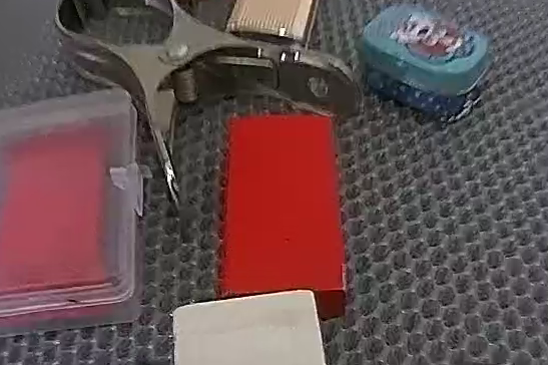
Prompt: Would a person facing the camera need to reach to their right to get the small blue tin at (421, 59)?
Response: No

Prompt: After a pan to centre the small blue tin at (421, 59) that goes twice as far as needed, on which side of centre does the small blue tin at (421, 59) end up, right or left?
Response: Left

